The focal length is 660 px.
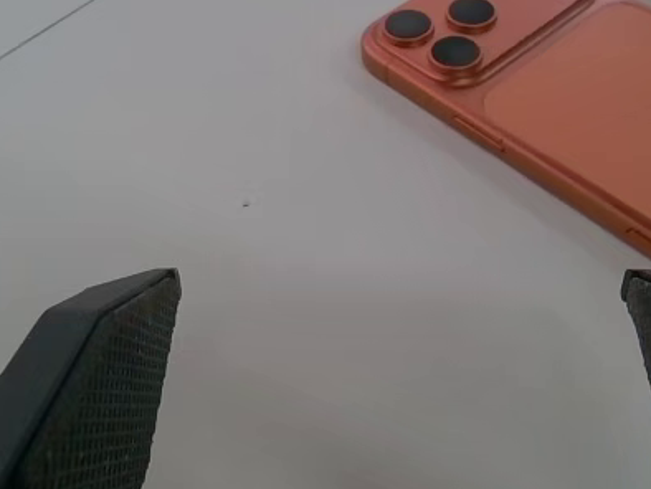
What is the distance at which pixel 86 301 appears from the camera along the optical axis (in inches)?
3.17

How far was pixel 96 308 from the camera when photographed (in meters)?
0.077

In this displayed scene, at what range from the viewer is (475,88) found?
0.608ft

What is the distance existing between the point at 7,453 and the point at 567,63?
18.0cm

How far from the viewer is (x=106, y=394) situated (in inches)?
2.87

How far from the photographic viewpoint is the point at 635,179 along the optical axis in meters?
0.160

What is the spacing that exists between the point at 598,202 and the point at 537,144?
2.3 centimetres

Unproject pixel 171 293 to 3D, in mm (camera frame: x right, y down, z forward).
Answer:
(-24, 8, 101)

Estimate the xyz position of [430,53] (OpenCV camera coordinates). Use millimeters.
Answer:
(31, -56, 190)

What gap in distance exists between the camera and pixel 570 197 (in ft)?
0.538

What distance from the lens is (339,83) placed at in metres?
0.209

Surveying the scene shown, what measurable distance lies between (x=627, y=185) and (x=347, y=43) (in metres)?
0.106

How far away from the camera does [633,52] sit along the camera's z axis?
7.47 inches

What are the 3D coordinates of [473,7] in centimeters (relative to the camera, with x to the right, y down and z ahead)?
(4.7, -7.5, 20.1)

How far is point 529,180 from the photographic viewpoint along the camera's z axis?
178 millimetres
